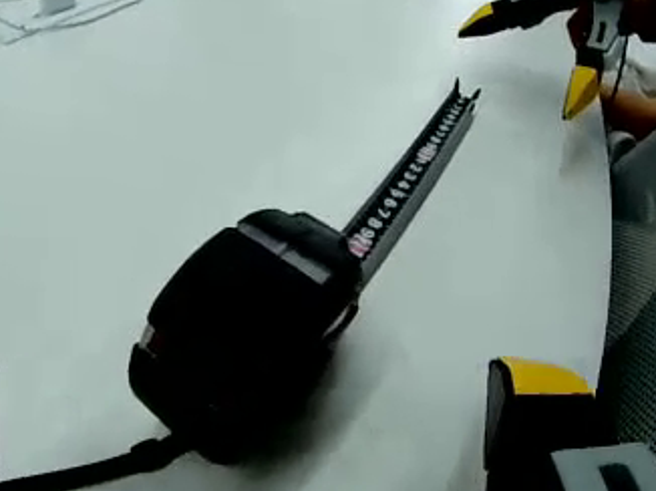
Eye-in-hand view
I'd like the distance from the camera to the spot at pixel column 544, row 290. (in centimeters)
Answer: about 24.5 cm
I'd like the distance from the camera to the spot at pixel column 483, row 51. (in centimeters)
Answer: about 47.8 cm
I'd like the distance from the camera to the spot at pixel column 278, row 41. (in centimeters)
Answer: about 39.6 cm
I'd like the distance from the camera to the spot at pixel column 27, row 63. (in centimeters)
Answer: about 30.9 cm
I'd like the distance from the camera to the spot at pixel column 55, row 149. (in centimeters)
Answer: about 24.5 cm
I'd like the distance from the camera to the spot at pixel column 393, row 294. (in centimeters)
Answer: about 22.7 cm
